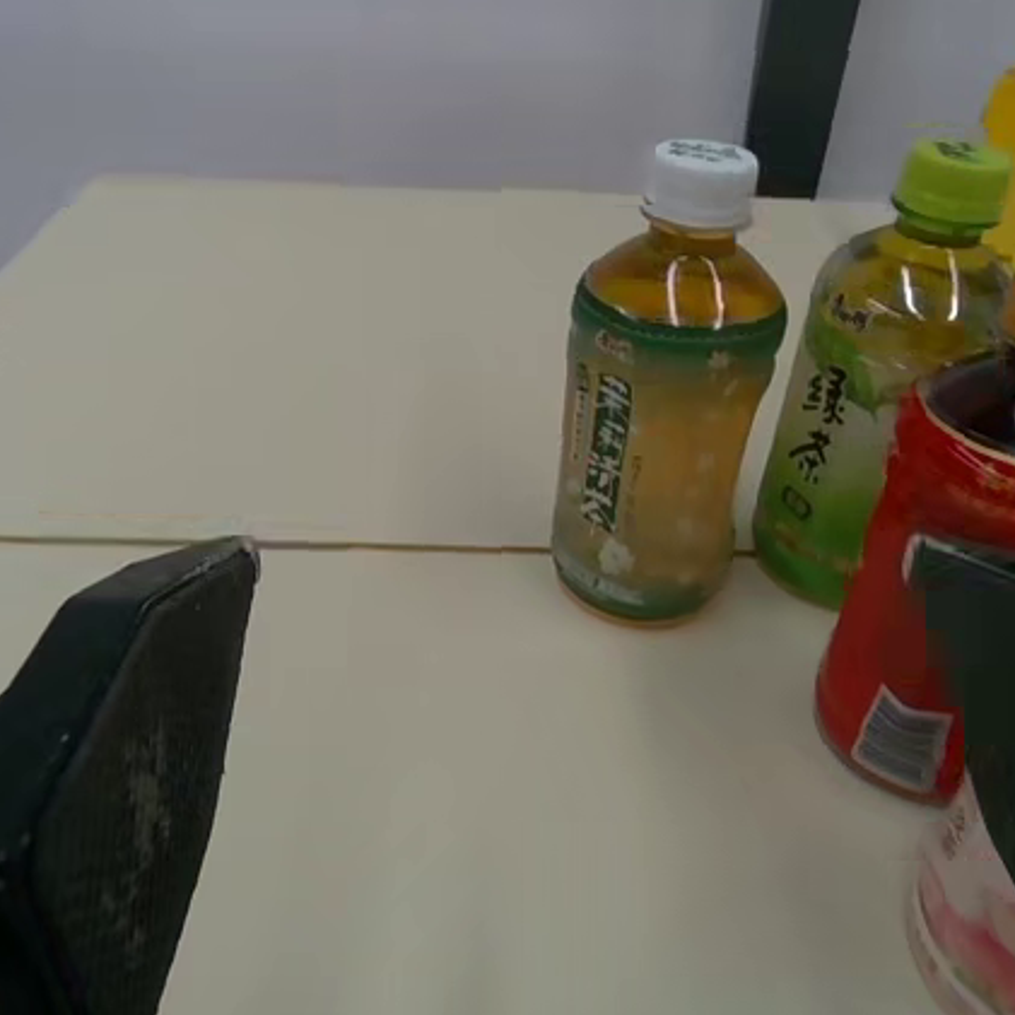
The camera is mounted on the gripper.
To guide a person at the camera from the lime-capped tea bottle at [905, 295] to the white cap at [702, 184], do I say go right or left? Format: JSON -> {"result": "left"}
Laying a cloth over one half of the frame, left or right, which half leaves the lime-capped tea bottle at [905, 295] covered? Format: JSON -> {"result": "right"}
